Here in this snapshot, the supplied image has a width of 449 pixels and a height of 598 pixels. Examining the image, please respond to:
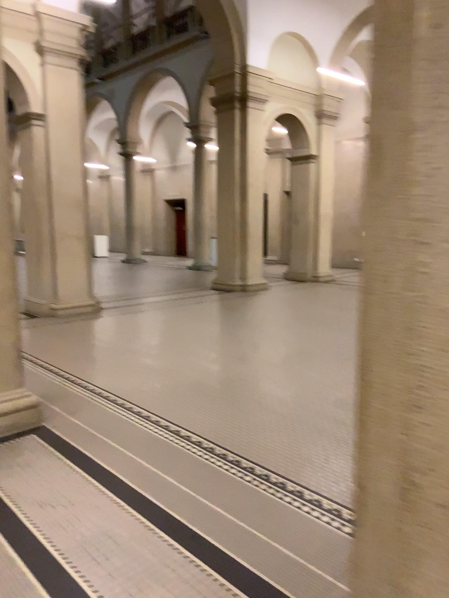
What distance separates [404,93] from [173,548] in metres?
2.18

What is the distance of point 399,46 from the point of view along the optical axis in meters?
0.82

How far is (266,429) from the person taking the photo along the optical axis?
361 centimetres

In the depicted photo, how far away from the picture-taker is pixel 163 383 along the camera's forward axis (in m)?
4.62

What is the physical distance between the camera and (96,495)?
275 centimetres

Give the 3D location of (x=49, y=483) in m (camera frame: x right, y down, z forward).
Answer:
(-1.03, 1.09, 2.89)

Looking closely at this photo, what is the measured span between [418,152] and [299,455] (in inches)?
112

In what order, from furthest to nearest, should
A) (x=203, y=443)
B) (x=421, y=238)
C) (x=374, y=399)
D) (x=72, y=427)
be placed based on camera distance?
(x=72, y=427), (x=203, y=443), (x=374, y=399), (x=421, y=238)

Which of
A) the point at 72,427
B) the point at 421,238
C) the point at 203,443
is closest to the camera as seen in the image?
the point at 421,238

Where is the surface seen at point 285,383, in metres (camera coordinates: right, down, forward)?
(0.55, 0.79, 4.59)

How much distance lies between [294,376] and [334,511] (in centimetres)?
222

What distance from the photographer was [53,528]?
245cm

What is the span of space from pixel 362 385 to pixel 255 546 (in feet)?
5.56

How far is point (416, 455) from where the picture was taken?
2.19 feet

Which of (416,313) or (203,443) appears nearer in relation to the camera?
(416,313)

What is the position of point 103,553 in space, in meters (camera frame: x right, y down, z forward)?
(-0.56, 1.17, 2.26)

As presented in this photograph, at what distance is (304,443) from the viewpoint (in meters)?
3.37

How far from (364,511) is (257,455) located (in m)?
2.33

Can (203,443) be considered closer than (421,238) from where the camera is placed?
No

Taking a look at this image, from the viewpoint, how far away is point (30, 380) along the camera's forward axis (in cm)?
468

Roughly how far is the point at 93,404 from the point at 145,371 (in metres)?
0.85

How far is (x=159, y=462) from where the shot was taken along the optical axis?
124 inches

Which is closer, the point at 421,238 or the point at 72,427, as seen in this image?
the point at 421,238
